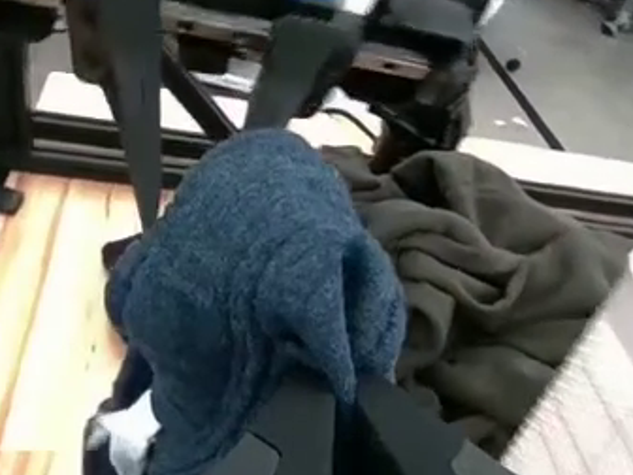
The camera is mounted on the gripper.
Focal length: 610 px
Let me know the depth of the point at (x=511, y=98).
Roughly 2919 millimetres

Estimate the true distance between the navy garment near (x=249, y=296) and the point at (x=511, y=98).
Roughly 3026 millimetres

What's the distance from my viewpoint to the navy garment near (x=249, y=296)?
Roughly 103 millimetres

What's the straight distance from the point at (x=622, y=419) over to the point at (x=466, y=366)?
Roughly 179 millimetres

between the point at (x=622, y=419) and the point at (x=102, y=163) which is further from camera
The point at (x=102, y=163)

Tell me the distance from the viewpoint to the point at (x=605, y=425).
Roughly 252 millimetres

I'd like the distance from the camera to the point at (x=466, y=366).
Roughly 420 millimetres

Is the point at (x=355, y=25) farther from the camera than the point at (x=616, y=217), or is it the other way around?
The point at (x=616, y=217)

